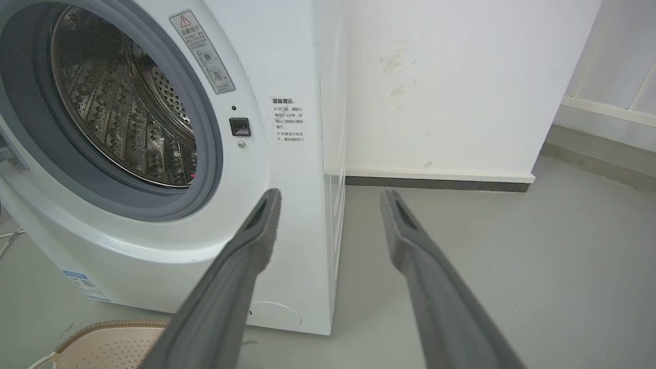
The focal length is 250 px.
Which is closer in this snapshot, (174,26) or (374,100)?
(174,26)

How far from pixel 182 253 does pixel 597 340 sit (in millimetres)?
877

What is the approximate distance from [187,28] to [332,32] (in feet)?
0.552

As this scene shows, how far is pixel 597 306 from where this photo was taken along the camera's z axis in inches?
22.36

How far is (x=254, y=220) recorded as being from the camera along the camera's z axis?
0.308 feet

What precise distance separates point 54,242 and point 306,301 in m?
0.510

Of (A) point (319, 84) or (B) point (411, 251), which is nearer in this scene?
(B) point (411, 251)

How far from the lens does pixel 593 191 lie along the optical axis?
0.918m

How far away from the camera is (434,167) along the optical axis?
3.094 feet

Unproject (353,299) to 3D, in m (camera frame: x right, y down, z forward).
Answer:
(0.070, 0.293, 0.626)

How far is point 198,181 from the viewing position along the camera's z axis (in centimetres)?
35.1

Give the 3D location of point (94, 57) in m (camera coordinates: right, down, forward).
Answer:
(-0.506, -0.272, 0.532)

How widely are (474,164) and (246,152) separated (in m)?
0.875

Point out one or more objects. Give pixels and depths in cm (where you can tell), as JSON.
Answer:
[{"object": "dark skirting", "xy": [435, 183], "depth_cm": 97.3}, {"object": "washing machine", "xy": [287, 204]}]

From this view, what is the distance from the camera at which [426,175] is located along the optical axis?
951 millimetres

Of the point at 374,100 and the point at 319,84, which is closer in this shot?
the point at 319,84

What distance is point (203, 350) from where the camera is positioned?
0.179 feet

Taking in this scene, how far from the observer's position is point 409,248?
8.3cm
